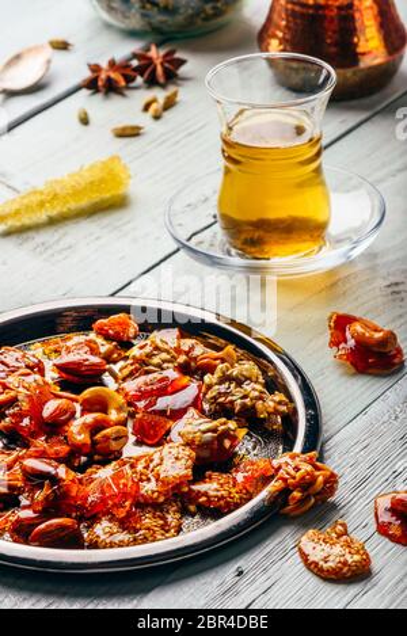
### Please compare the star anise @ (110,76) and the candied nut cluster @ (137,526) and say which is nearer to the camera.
candied nut cluster

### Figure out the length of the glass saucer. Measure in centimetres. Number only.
10.6

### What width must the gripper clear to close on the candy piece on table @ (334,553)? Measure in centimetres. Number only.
2.9

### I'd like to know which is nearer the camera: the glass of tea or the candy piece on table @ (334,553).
candy piece on table

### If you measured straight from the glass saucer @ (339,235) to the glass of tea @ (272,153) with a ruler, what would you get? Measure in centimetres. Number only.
6.8

